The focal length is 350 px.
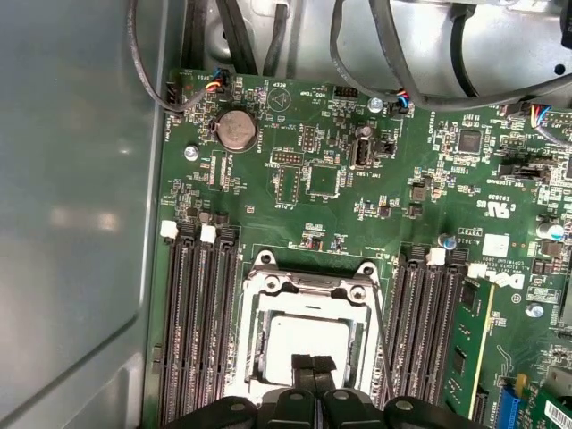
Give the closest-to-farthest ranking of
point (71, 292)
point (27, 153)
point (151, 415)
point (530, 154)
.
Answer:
point (27, 153) → point (71, 292) → point (530, 154) → point (151, 415)

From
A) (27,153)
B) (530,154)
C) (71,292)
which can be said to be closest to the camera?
(27,153)

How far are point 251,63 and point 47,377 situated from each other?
0.173 metres

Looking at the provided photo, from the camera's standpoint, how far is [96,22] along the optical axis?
0.411ft

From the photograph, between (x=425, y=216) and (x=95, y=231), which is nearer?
(x=95, y=231)

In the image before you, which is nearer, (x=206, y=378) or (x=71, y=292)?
(x=71, y=292)

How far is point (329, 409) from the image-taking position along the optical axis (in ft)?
0.325

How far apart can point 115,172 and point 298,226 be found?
93 mm

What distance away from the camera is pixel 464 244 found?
7.47 inches

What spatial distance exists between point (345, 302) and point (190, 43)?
0.169 m

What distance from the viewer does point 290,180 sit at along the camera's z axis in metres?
0.190

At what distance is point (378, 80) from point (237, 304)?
0.484ft

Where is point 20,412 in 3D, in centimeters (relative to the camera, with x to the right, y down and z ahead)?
(-8.4, 6.1, 11.1)

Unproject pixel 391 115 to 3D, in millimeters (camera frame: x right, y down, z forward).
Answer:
(55, -54, 184)

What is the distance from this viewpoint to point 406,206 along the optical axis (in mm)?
189

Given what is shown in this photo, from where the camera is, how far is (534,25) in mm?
192

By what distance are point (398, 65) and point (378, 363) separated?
152 millimetres

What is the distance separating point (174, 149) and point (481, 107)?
6.33 inches

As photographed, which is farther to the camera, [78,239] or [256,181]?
[256,181]

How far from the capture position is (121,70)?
0.147 meters

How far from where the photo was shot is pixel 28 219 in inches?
4.12

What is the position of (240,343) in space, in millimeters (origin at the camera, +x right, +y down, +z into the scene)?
(-25, 70, 198)

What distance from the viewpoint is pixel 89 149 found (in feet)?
0.432
